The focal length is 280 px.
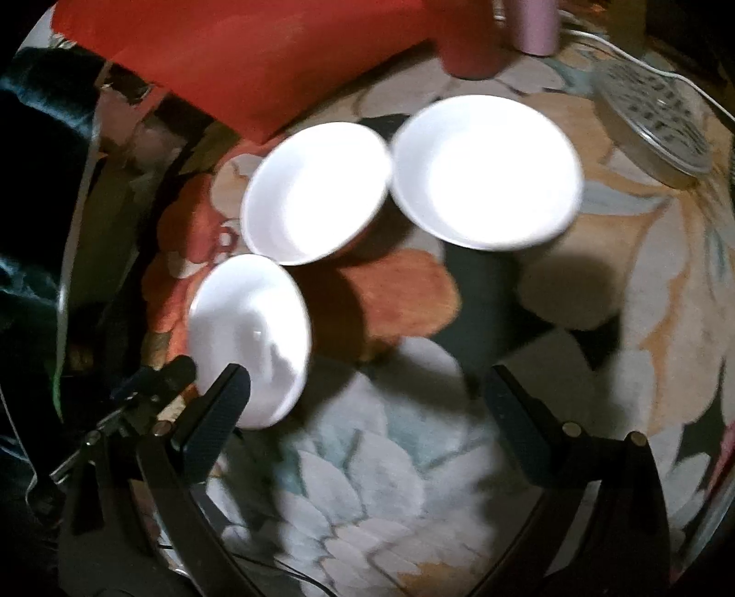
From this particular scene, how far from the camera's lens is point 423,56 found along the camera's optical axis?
0.222 m

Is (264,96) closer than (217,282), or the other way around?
(217,282)

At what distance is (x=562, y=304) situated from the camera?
0.144m

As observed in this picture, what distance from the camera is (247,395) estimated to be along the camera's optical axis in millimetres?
102

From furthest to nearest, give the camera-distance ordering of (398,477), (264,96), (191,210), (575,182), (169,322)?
(191,210), (169,322), (264,96), (398,477), (575,182)

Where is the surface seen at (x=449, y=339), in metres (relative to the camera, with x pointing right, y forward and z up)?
(0.054, 0.168, -0.029)

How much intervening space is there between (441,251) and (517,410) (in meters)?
0.121

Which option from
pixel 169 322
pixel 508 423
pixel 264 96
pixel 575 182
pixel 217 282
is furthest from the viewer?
pixel 169 322

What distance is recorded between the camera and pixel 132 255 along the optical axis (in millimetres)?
342

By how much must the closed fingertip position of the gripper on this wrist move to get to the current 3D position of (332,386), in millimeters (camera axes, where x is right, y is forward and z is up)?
(-22, 61, -30)

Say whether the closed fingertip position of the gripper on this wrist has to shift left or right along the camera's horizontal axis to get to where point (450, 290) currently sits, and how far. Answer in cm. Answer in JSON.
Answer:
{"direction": "right", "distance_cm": 5.5}

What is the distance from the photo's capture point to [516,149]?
14.4 centimetres

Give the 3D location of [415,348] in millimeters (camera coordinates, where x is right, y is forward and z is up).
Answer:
(34, 175, -36)

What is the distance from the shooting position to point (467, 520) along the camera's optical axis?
0.135 m

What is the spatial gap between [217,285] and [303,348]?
3.61 inches

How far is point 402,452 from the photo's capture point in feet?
0.536

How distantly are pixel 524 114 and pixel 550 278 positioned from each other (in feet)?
0.347

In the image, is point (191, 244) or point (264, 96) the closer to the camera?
point (264, 96)

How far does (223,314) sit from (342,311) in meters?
0.092

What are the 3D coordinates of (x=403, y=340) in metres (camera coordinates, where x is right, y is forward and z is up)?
(0.027, 0.179, -0.031)

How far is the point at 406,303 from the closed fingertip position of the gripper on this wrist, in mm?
67

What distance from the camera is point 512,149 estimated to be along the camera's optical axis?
0.146 m

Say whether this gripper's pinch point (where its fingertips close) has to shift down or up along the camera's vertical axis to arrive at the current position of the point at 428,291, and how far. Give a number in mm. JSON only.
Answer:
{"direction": "up", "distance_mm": 37}

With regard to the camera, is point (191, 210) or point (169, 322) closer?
point (169, 322)

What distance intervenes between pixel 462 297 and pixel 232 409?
143mm

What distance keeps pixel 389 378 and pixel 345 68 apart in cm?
27.7

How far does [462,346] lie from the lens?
16.4 centimetres
